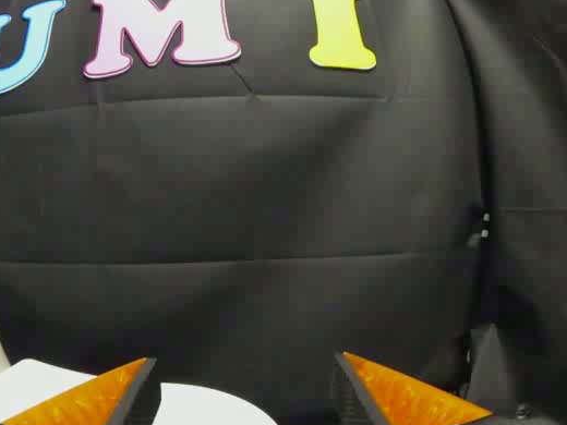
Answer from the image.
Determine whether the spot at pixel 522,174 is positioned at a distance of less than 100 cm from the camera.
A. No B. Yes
B. Yes
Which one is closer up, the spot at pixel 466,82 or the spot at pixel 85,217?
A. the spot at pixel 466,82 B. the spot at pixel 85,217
B. the spot at pixel 85,217
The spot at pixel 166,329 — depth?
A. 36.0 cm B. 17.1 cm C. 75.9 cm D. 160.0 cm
C. 75.9 cm
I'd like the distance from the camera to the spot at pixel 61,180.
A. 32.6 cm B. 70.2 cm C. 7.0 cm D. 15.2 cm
B. 70.2 cm
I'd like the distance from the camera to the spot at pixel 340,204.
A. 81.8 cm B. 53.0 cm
A. 81.8 cm
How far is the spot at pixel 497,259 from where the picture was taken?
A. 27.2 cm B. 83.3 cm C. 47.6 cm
B. 83.3 cm
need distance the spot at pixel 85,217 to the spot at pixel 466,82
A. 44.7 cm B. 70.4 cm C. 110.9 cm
C. 110.9 cm
